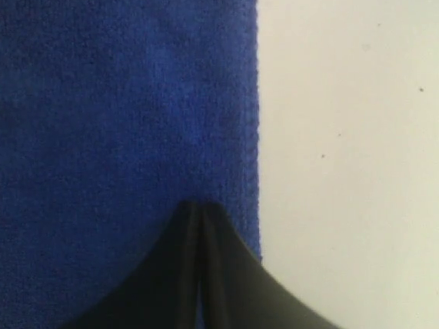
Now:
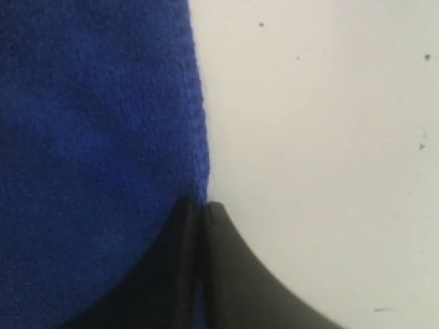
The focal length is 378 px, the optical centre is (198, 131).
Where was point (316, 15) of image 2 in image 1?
out of view
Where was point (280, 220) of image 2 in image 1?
[413, 265]
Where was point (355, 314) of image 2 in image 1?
out of view
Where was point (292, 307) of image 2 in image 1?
on the gripper
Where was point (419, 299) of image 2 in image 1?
out of view
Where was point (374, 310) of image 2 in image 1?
out of view
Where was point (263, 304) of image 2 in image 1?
on the gripper
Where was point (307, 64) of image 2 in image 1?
out of view
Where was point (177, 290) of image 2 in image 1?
on the gripper
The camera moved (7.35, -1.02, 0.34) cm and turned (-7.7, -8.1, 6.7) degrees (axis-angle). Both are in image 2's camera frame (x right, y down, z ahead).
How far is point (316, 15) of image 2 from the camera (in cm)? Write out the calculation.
Same point in image 1: out of view, so can't triangulate
Estimated depth ~ 11.1 cm
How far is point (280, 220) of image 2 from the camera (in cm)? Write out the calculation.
Same point in image 1: (413, 265)
Lens distortion: small
Without the rotation = (413, 265) rotated by (7.7, 8.1, -6.7) degrees = (494, 190)
Parallax in x = 494 - 280 = 214 px
Pixels from centre = 494 - 198 = 296 px
Depth = (focal length * move right - pixels from centre * move ahead) / parallax = (378 * 7.35 - 296 * 0.34) / 214 = (2778.3 - 100.64) / 214 = 2677.66 / 214 = 12.5 cm
